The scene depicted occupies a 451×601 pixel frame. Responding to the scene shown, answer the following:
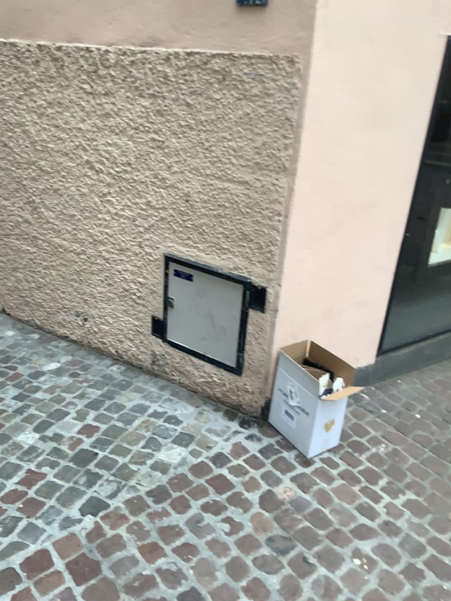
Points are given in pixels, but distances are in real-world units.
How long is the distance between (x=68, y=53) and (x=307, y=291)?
5.74ft

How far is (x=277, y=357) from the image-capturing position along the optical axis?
2438 millimetres

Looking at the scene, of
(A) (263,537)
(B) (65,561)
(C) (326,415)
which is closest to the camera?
(B) (65,561)

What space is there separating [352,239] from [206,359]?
98 centimetres

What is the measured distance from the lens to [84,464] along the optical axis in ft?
7.19

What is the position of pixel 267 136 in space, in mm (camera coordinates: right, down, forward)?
(181, -663, 2088)

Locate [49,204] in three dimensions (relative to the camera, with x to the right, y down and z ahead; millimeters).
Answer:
(-1062, -543, 3012)

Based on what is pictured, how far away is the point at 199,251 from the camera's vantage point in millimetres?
2471

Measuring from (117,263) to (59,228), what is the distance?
0.50 m

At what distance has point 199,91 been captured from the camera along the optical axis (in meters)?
2.20

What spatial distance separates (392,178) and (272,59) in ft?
2.58

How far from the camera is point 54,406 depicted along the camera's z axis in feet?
8.55

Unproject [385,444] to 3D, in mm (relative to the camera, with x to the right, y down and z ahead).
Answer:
(807, 753, 2498)

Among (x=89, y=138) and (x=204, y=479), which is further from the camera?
(x=89, y=138)

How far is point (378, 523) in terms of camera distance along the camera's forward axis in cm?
202

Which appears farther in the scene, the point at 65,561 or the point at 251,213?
the point at 251,213

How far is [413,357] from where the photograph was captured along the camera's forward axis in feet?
11.0

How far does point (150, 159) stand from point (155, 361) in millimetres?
1144

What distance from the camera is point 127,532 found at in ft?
6.12

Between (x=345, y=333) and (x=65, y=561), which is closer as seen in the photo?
(x=65, y=561)

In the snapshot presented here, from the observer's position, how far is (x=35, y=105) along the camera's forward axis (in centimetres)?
281

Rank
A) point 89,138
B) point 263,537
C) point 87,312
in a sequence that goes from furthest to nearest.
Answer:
point 87,312 > point 89,138 > point 263,537

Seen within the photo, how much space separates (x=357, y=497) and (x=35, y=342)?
223cm
